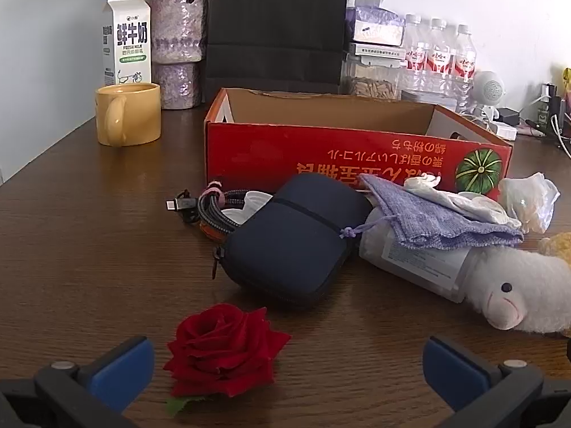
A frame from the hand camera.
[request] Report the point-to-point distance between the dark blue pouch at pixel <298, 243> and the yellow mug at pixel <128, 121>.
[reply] 377 mm.
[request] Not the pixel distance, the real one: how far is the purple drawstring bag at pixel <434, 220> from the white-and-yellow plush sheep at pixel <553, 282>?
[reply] 90 mm.
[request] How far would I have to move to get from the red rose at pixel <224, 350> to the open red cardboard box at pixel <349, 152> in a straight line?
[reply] 272 mm.
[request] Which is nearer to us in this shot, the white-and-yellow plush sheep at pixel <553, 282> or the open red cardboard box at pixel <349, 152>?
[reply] The white-and-yellow plush sheep.
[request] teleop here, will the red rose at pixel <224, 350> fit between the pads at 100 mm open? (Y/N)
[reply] Y.
